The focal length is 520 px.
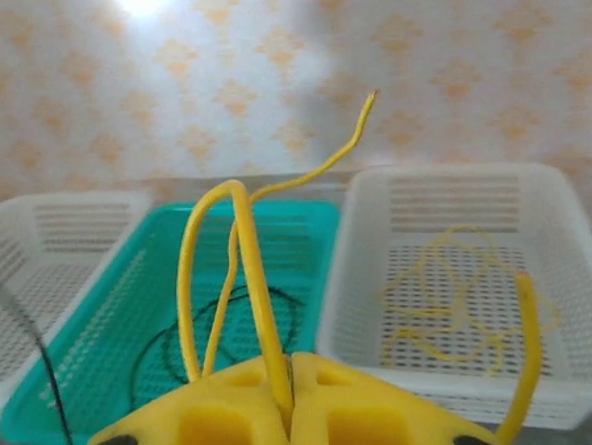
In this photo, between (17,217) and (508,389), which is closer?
(508,389)

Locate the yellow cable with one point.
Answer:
(250, 270)

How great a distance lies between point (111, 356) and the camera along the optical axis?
0.575m

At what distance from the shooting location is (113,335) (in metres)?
0.584

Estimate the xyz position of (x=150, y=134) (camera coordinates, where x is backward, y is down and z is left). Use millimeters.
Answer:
(-734, -127, 210)

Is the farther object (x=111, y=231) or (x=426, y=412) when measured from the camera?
(x=111, y=231)

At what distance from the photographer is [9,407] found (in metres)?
0.458

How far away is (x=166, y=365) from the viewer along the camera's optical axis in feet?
1.983

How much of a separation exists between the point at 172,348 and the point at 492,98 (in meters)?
0.494

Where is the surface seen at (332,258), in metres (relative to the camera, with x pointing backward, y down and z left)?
(-0.558, 0.038, -0.039)

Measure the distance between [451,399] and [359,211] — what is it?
0.262 meters

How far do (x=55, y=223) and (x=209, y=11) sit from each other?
0.406 meters

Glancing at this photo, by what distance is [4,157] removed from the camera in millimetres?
797

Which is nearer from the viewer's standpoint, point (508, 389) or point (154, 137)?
point (508, 389)

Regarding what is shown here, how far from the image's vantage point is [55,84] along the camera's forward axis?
0.710m

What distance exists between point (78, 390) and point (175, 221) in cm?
24.9

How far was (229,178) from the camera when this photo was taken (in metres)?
0.757

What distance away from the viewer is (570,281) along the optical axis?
54.4 centimetres
